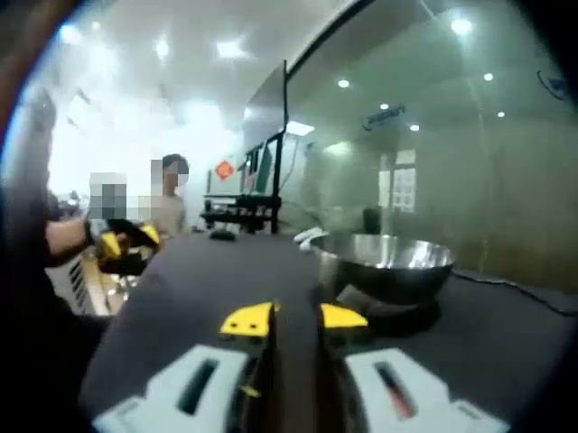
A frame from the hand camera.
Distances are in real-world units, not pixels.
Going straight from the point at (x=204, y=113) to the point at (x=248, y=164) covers 104 inches.
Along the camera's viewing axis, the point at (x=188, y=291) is 9 inches out.
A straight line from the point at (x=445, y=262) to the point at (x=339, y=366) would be 9 inches long.
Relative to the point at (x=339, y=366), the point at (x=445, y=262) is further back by 5 inches.
